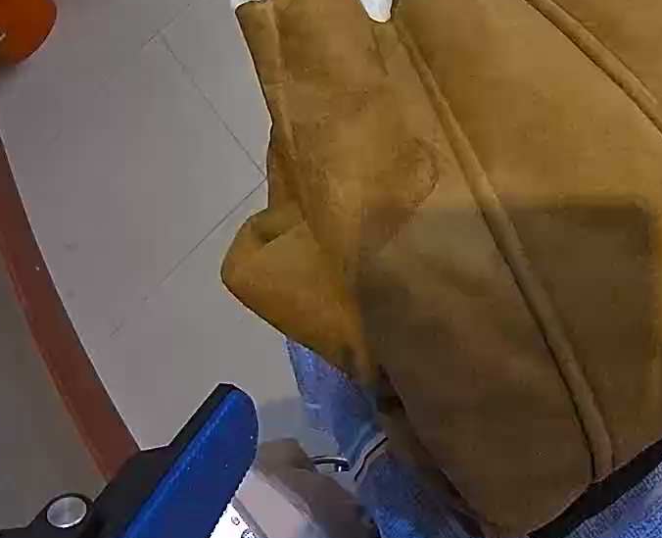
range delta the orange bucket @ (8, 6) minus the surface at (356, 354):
147 centimeters
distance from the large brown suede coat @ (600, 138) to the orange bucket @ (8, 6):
209 centimeters
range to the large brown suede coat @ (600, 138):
19 centimeters
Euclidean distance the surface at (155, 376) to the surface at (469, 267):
129 centimeters
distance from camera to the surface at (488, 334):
19 centimeters
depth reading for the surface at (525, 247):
19 centimeters
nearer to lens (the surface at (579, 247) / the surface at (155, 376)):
the surface at (579, 247)
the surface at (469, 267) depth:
20 centimeters
